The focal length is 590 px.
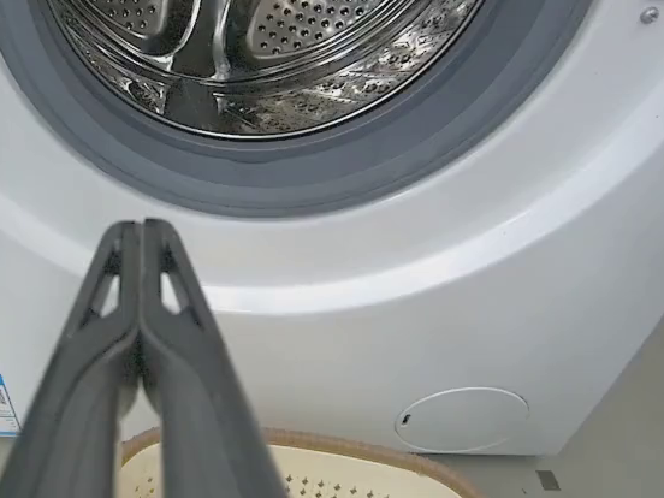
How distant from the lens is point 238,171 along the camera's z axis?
431 millimetres

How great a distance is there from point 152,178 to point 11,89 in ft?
0.368

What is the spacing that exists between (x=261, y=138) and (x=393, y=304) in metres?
0.163

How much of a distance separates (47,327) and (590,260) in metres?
0.407

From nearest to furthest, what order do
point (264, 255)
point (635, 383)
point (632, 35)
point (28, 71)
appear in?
point (28, 71), point (632, 35), point (264, 255), point (635, 383)

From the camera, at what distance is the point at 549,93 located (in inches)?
15.63

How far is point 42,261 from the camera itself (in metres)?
0.399

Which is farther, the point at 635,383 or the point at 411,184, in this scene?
the point at 635,383

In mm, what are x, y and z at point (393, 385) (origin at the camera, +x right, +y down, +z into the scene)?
(47, 117, 550)

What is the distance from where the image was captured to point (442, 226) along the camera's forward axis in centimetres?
45.6

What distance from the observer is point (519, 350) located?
535mm

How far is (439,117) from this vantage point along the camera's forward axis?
410 mm

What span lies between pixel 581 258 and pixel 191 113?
306 mm

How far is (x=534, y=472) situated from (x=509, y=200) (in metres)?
0.360

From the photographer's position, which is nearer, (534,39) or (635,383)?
(534,39)

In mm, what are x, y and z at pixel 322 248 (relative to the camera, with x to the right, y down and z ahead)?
(-9, 0, 456)

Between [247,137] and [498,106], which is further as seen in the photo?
[247,137]

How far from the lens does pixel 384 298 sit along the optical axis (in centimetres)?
47.2

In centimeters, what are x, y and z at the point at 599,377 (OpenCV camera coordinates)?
(21.2, 10.4, 57.3)

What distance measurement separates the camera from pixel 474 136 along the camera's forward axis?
16.02 inches

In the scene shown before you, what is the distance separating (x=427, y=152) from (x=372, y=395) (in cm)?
24.4

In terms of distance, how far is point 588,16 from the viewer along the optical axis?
1.214 ft

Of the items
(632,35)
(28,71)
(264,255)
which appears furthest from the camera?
(264,255)
